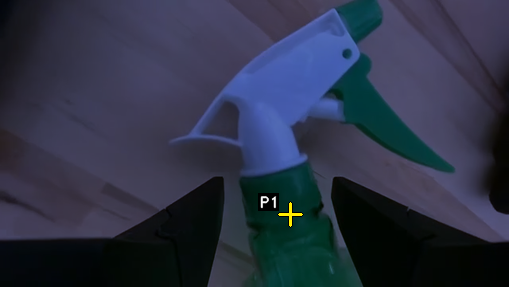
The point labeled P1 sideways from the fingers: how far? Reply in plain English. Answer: Just about 0.2 centimetres right.
